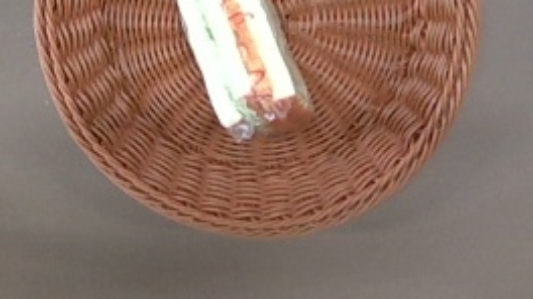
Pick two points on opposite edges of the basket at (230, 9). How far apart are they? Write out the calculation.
True span ≈ 29.0 cm
Edges: (35, 9), (477, 9)
Span in pixels = 477 − 35 = 442 px
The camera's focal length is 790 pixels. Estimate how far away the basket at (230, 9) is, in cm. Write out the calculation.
Depth = focal length × true span / span in pixels = 790 × 29.0 / 442 = 51.8 cm
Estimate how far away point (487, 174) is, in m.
0.598
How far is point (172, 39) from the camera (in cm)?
56.6
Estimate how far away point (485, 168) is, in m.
0.596
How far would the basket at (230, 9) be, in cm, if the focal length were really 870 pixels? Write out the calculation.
Depth = focal length × true span / span in pixels = 870 × 29.0 / 442 = 57.1 cm
